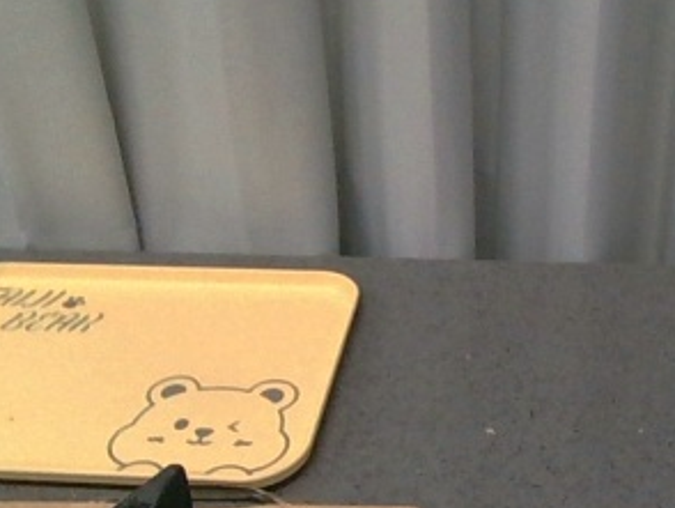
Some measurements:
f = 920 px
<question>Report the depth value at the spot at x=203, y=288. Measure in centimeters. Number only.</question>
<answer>71.8</answer>
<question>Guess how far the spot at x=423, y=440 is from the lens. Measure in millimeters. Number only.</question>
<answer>535</answer>
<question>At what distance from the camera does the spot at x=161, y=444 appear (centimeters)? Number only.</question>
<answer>55.3</answer>
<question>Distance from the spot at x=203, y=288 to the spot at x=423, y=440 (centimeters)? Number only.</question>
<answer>25.1</answer>
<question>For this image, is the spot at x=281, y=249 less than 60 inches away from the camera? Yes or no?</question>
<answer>Yes.</answer>
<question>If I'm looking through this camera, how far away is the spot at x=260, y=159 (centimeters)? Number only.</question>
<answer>70.7</answer>
